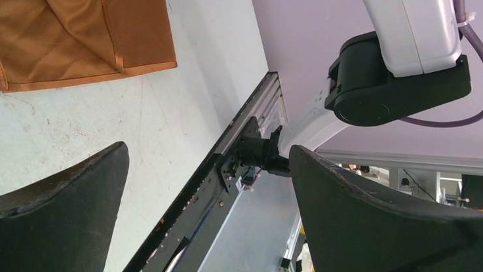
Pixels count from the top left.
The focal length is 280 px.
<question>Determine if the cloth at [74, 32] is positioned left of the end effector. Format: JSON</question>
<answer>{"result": true}</answer>
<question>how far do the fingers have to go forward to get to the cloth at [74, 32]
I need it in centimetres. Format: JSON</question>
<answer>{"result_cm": 19.4}</answer>
